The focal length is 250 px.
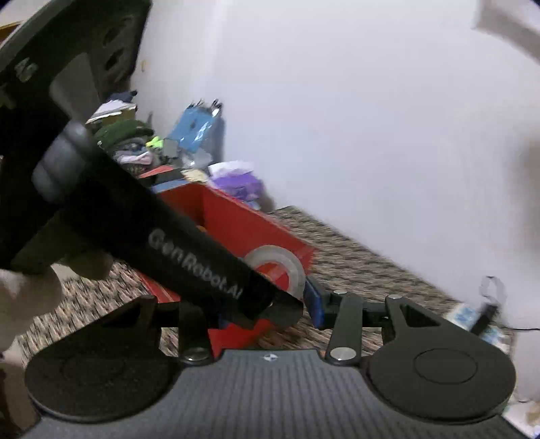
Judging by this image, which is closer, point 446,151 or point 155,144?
point 446,151

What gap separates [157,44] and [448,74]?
1.569 metres

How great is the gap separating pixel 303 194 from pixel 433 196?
0.381 metres

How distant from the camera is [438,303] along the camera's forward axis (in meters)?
0.444

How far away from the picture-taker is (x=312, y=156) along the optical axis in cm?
69.3

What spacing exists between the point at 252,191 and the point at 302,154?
19.5 cm

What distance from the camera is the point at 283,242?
400mm

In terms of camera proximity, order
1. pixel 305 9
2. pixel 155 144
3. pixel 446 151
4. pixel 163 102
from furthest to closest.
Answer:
pixel 163 102
pixel 155 144
pixel 305 9
pixel 446 151

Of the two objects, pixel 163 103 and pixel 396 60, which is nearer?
pixel 396 60

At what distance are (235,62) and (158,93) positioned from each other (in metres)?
0.748

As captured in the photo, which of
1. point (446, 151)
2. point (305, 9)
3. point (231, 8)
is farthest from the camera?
point (231, 8)

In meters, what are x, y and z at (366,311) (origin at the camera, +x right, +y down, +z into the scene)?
(0.034, 0.033, 0.083)

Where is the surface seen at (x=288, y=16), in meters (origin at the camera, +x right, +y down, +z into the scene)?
(0.049, -0.628, 0.586)

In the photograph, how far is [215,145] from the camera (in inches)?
38.96

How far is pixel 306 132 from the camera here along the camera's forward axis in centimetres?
68.2

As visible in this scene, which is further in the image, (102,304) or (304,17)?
(304,17)

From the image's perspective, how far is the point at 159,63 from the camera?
47.14 inches

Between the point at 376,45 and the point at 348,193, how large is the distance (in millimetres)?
398

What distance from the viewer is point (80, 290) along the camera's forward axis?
13.45 inches

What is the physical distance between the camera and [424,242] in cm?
52.5

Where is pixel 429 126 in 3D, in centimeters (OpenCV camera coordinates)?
(34.7, -20.7, 44.6)

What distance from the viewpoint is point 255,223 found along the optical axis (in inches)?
16.84

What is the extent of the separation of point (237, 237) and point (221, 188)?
0.284 meters
